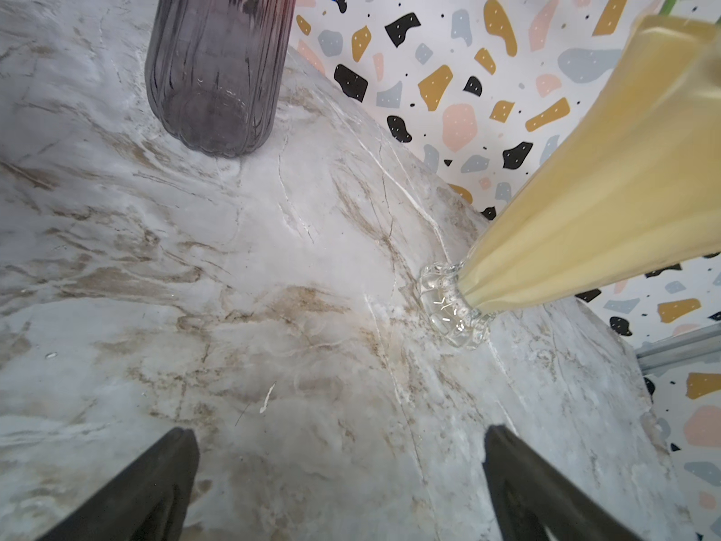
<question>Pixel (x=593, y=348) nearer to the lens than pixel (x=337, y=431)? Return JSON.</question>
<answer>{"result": false}</answer>
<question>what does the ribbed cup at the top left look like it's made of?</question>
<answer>tinted glass or clear plastic</answer>
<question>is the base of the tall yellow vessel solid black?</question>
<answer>no, its base is clear</answer>
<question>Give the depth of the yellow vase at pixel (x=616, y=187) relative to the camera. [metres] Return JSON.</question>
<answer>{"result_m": 0.182}</answer>
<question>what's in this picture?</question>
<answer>a marbled tabletop with a ribbed purplish-grey cup and a tall pale yellow vessel with a clear base, next to a terrazzo-patterned backdrop, with two dark gripper fingers at the bottom.</answer>
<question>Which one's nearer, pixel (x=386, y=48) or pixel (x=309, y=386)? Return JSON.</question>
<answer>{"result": "pixel (x=309, y=386)"}</answer>
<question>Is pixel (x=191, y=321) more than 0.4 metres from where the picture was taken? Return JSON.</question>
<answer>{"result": false}</answer>
